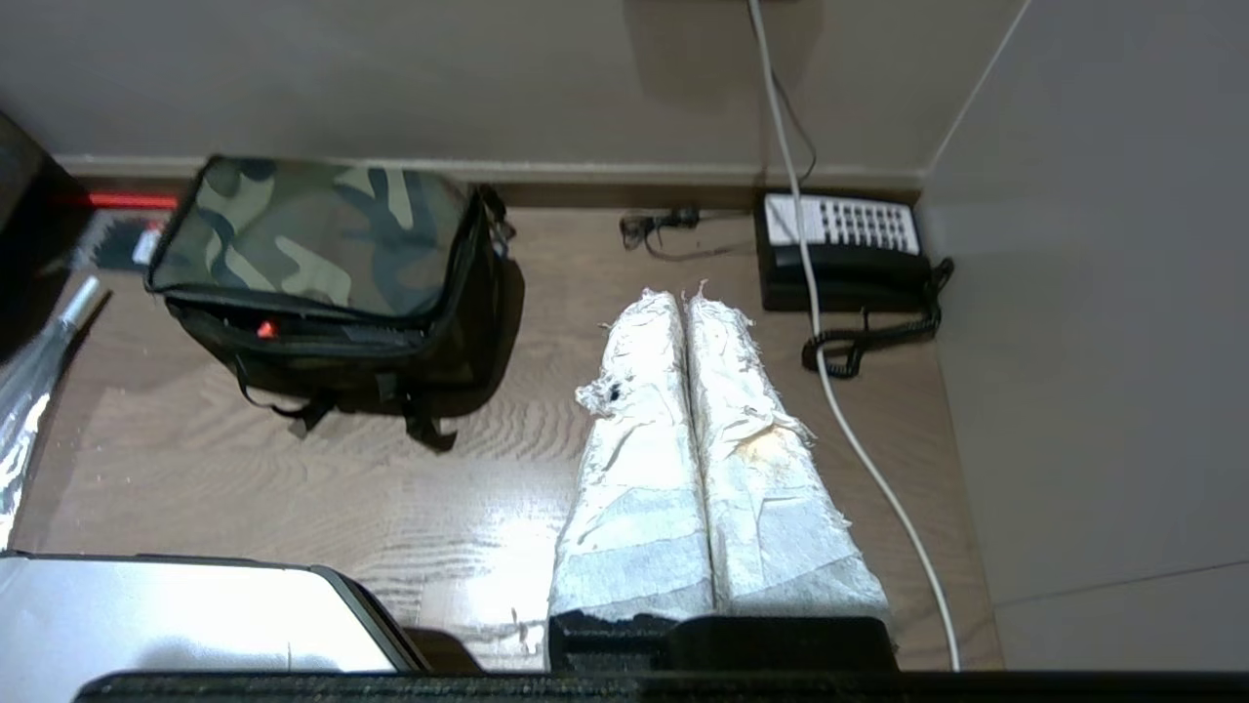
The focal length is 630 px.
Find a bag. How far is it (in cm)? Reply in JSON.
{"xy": [327, 267], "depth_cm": 64.5}
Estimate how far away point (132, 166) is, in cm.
84.4
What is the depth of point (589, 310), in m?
0.827
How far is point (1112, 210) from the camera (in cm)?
50.6
